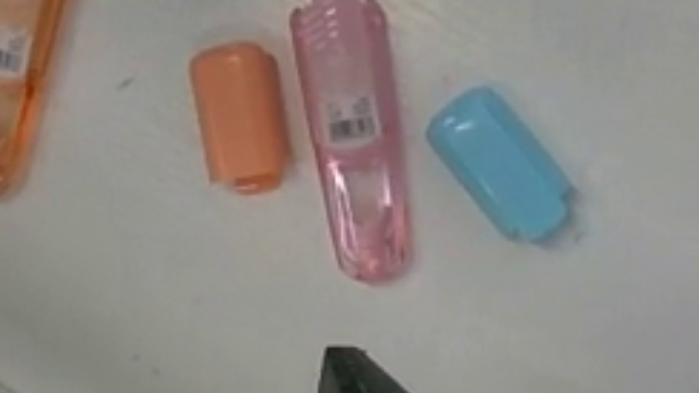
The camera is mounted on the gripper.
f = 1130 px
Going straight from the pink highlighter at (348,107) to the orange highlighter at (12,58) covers four inches.
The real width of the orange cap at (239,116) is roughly one inch.
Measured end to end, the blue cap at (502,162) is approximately two inches.
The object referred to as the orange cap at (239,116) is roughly two inches long.
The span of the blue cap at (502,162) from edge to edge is one inch.
